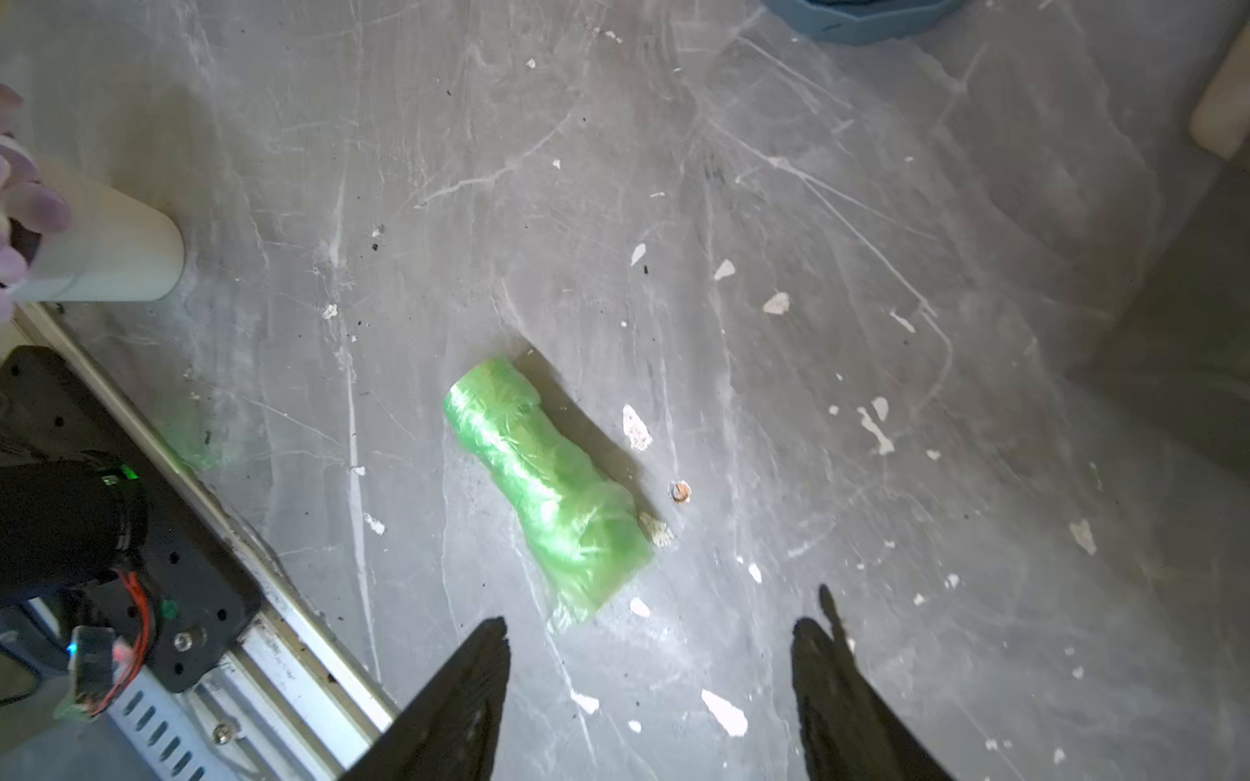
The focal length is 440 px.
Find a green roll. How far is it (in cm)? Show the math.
Location: (575, 511)
Opposite edges: (491, 360), (610, 597)
Size in pixels = √((610 − 491)² + (597 − 360)²) = 265 px
Real size ≈ 11.3 cm
Distance from the camera = focal length × real size ÷ size in pixels = 440 × 11.3 ÷ 265 = 18.8 cm
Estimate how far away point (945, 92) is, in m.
0.20
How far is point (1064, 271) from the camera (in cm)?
19.9
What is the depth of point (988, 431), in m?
0.20
